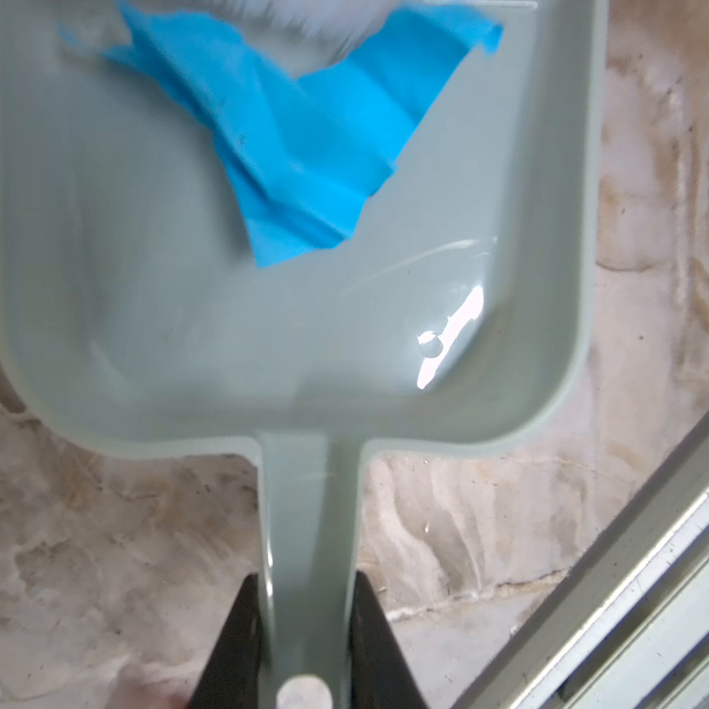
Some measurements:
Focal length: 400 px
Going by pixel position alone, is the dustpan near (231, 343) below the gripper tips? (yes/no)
No.

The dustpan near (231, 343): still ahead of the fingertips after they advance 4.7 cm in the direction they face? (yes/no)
no

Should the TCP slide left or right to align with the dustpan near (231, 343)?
Pretty sure it's left.

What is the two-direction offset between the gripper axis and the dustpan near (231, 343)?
Move 1.6 cm to the left and 4.8 cm up.

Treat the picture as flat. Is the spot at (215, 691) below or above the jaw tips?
In the picture, the spot at (215, 691) is below the jaw tips.

